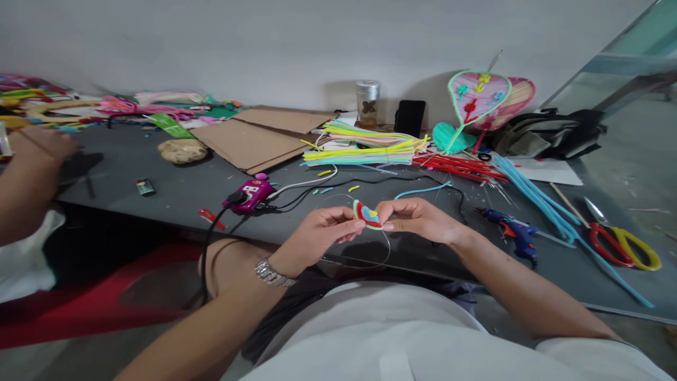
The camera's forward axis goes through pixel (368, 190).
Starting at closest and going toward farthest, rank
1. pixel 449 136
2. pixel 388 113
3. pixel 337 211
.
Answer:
pixel 337 211, pixel 449 136, pixel 388 113

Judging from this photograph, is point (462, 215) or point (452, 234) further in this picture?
point (462, 215)

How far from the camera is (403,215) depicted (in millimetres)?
275

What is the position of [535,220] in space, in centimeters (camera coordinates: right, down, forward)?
(38.0, 9.2, 39.2)

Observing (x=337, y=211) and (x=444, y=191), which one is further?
(x=444, y=191)

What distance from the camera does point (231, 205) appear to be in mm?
356

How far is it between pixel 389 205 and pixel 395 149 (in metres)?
0.284

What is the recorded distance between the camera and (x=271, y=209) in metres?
0.384

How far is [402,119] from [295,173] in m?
0.389

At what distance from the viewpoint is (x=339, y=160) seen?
0.468 m

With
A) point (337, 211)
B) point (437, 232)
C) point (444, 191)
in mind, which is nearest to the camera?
point (437, 232)

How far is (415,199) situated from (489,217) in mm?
251

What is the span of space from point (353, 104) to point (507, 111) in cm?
47.4

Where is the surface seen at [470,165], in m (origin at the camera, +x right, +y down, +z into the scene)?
(0.293, -0.093, 0.496)

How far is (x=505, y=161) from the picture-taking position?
490 millimetres

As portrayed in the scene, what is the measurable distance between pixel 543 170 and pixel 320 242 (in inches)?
25.75

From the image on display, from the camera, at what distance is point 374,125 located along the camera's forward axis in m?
0.593

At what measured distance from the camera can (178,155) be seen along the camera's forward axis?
45.9 centimetres

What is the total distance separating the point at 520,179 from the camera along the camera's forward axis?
1.505ft

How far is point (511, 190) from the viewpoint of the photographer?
0.440 meters

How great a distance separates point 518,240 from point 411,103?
530 mm

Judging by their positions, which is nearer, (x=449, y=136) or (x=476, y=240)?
(x=476, y=240)

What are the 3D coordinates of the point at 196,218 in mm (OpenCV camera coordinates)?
(-376, 83, 377)
